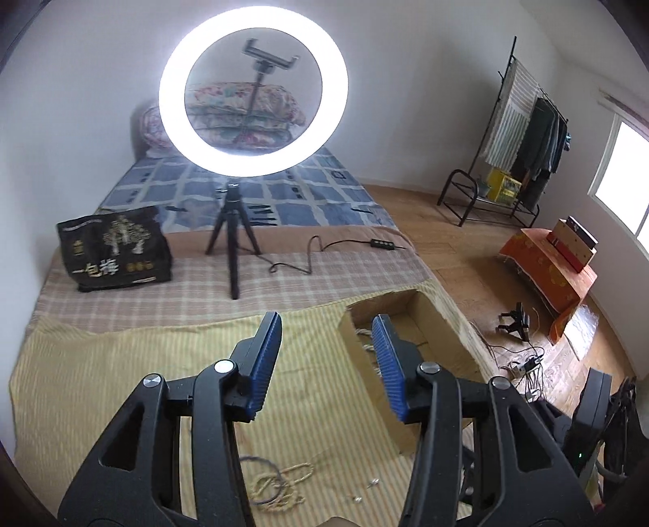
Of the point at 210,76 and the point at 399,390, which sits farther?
the point at 210,76

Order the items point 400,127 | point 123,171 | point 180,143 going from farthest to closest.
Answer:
point 400,127, point 123,171, point 180,143

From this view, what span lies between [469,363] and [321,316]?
28.0 cm

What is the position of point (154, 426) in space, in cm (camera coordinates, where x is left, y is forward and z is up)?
(4.7, 4.4, -4.7)

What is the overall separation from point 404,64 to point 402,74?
0.275 feet

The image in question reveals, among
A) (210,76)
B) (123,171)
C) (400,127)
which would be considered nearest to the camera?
(123,171)

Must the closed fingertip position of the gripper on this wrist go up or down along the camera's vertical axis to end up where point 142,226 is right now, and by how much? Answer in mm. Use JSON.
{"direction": "up", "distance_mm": 86}

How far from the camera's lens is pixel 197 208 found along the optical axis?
62.7 cm

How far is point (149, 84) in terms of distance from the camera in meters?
0.748

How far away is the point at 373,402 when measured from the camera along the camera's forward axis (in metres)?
0.324

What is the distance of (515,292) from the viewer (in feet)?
4.048

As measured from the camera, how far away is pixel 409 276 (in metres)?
0.583

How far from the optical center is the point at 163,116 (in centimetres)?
24.2

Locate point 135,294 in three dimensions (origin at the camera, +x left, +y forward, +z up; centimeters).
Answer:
(35.5, 36.4, -7.3)

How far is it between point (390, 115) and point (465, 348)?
1.666 m

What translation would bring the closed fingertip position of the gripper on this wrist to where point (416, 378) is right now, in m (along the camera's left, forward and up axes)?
(-0.031, -0.058, -0.006)

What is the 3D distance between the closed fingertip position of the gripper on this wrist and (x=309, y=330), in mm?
293

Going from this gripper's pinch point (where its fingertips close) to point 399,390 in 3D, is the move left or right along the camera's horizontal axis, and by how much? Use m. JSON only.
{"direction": "right", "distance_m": 0.025}

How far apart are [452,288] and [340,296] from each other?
88.1 centimetres

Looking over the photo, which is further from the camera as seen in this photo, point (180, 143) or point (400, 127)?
point (400, 127)

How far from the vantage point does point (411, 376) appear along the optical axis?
0.074 meters

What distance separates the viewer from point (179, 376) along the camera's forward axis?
0.287 m

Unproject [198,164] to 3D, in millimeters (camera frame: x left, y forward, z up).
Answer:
(187, 316, 135)

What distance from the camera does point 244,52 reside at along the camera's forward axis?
0.726 ft

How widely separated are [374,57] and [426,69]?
0.427m

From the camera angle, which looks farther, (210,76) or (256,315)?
(210,76)

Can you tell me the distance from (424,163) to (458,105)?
23.96 inches
